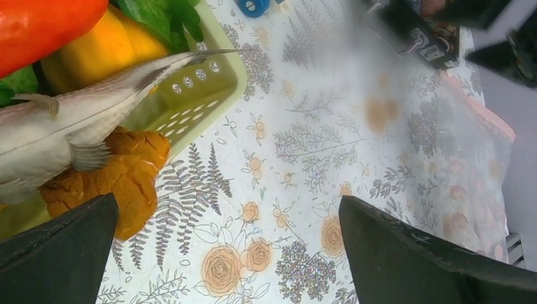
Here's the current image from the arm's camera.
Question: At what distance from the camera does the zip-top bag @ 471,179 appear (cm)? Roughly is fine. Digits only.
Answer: 66

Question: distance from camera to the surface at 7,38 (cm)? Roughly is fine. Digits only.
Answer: 14

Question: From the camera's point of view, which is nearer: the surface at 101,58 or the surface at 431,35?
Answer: surface at 101,58

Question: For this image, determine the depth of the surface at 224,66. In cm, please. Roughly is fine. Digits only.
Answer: 24

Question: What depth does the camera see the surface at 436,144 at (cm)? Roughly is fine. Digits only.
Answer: 60

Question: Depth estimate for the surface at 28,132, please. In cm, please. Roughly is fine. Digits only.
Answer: 13

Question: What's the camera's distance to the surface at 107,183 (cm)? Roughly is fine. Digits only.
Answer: 16

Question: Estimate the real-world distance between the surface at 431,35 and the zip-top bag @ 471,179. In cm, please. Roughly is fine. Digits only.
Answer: 26

